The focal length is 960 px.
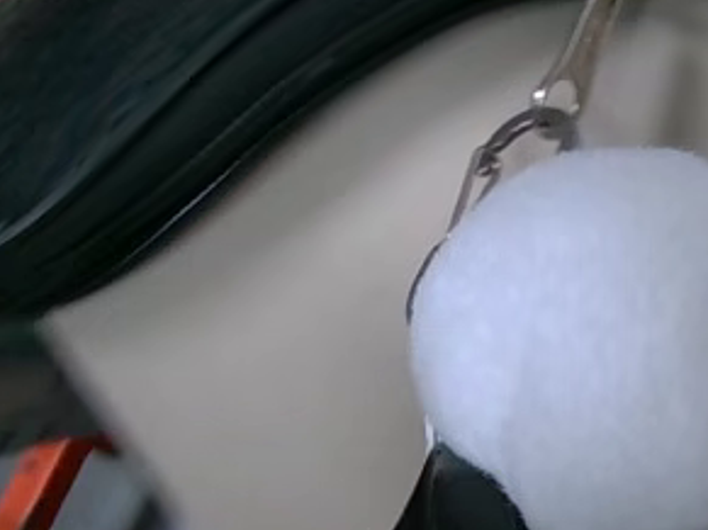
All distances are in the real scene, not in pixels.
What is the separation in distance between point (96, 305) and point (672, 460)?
112 millimetres

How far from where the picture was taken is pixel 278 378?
5.58 inches

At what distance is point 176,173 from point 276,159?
1.6 centimetres

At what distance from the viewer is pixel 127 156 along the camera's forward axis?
14.3cm

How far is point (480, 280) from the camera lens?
7.5 cm

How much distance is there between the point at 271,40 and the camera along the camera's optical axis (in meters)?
0.138

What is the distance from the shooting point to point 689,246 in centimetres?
7.1

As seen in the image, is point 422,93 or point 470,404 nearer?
point 470,404

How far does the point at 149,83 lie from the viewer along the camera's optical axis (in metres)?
0.144

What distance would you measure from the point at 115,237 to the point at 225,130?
0.024 metres

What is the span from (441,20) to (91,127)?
5.2 cm

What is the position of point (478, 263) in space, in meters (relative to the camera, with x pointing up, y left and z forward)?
(0.000, -0.010, 0.076)

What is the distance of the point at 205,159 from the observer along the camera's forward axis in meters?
0.146

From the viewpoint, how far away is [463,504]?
0.068 m

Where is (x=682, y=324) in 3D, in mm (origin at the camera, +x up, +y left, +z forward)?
(-4, -24, 67)

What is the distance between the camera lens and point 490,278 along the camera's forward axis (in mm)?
74

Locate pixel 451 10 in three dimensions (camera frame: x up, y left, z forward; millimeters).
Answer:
(35, -14, 137)

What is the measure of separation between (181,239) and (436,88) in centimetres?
4.6
